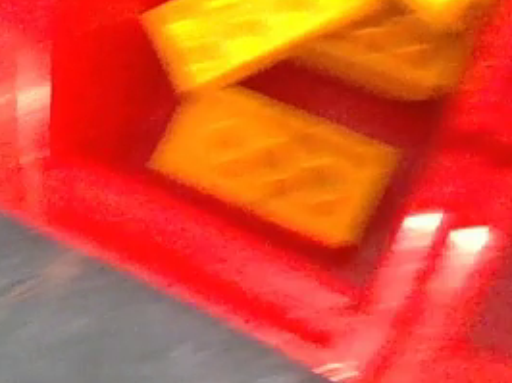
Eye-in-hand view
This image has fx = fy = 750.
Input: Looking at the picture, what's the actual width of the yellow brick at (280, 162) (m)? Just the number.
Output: 0.035
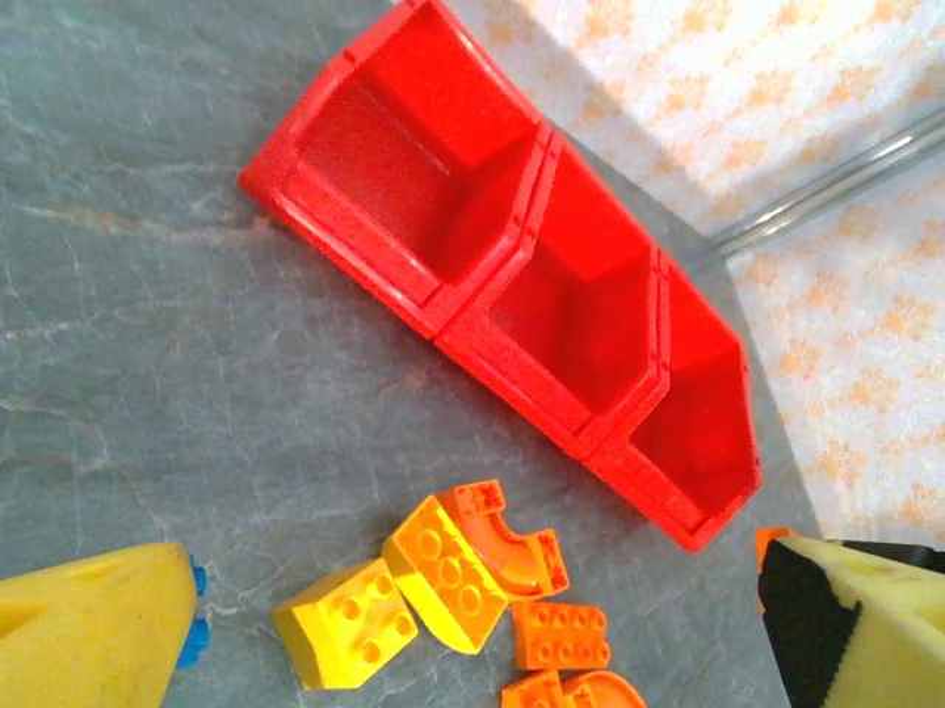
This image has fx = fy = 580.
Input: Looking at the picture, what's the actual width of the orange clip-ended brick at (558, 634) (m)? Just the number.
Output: 0.031
